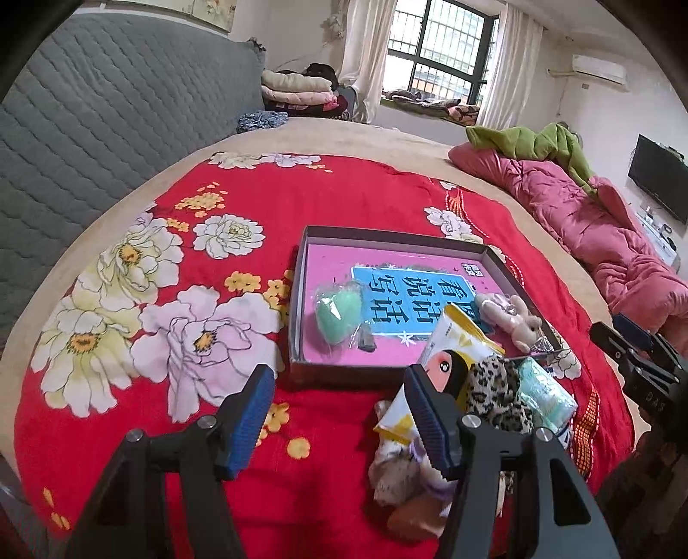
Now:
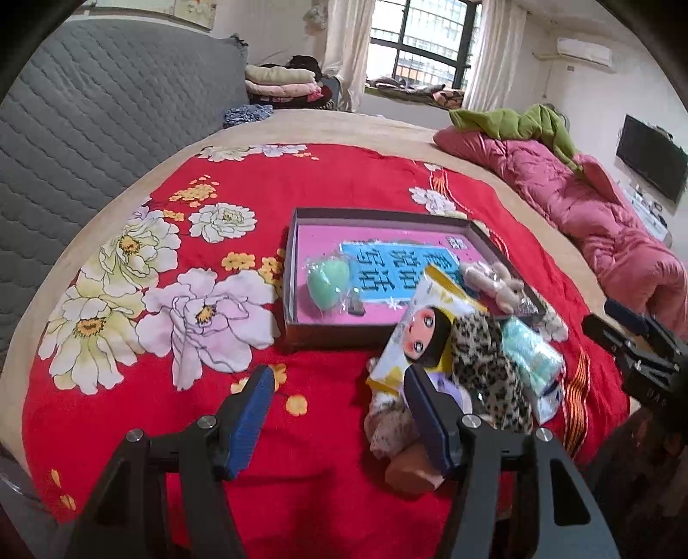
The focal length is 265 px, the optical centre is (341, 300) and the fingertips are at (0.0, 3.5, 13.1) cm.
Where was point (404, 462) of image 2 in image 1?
[407, 513]
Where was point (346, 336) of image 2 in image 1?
[355, 376]
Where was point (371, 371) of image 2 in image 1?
[380, 417]
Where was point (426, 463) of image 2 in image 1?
[430, 515]
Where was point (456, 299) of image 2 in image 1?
[475, 341]
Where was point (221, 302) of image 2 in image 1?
[222, 329]
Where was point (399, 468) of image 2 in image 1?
[402, 519]
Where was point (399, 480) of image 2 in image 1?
[401, 529]
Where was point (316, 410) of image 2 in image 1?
[319, 454]
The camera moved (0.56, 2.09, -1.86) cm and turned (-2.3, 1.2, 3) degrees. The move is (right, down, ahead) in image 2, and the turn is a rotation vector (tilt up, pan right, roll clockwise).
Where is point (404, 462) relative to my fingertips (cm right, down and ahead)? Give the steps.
Match in image 1: (407, 513)
Lens distortion: too large to triangulate
Estimated depth ~ 14.9 cm
Right of the camera ~ 4.2 cm
Down from the camera ~ 10.7 cm
Offset = (right, down, depth) - fingertips = (4.2, 10.7, 14.9) - (0.0, 3.5, 13.1) = (4.2, 7.2, 1.8) cm
Between the fingers? no
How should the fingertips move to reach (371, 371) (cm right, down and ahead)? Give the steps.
Match in image 1: (380, 417)
Lens distortion: too large to triangulate
Estimated depth ~ 20.7 cm
Right of the camera ~ 2.4 cm
Down from the camera ~ 5.7 cm
Offset = (right, down, depth) - fingertips = (2.4, 5.7, 20.7) - (0.0, 3.5, 13.1) = (2.4, 2.2, 7.6) cm
Between the fingers? no
